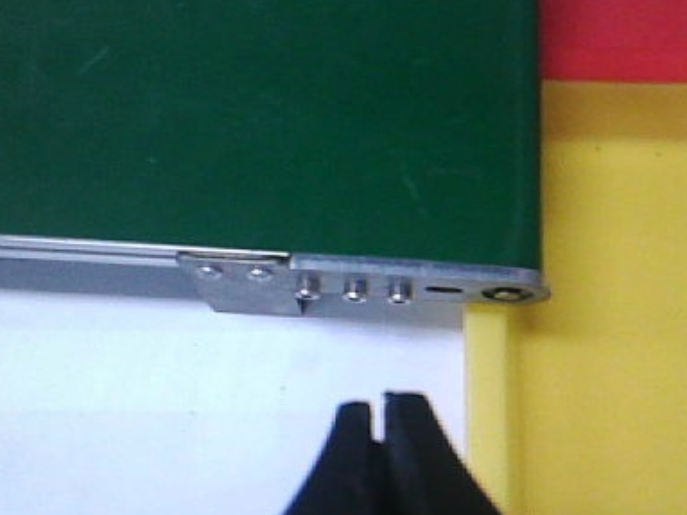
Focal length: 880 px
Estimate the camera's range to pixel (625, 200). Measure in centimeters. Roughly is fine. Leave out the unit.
34
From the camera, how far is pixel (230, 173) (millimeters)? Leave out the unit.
274
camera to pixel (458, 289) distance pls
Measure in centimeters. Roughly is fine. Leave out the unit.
27
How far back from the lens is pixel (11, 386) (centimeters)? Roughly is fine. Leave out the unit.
33
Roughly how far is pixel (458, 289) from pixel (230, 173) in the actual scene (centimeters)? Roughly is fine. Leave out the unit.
8
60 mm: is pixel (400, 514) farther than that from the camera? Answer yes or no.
Yes
